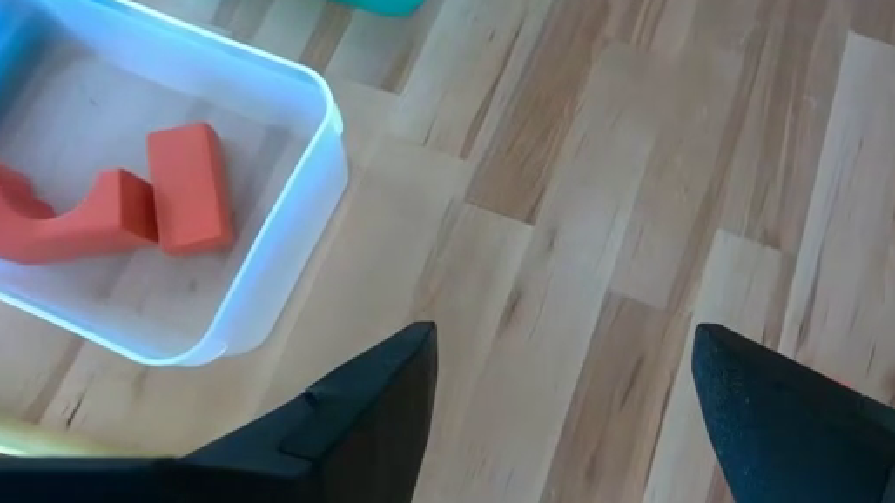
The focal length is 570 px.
What's the approach-axis offset to the block at (185, 152) from the fingertips?
Options: 6.5 in | 2.7 in | 4.2 in | 1.7 in
6.5 in
End effector frame, image vertical: up or down toward the block at (185, 152)?
Options: down | up
up
How far must I translate sideways so my jaws align with the block at (185, 152)?
Options: left 6.7 in | right 6.7 in
left 6.7 in
